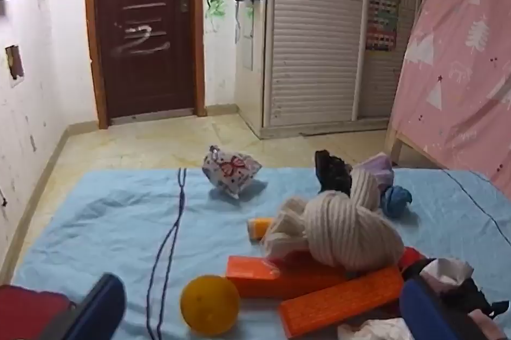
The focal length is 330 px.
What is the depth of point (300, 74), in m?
2.180
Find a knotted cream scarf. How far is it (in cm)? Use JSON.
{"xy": [344, 231], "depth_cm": 22.2}
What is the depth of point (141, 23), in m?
2.222
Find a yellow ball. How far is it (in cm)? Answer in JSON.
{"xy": [209, 305], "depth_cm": 20.4}
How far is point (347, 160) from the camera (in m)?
2.121
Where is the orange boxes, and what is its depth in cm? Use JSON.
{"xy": [338, 299], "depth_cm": 21.3}
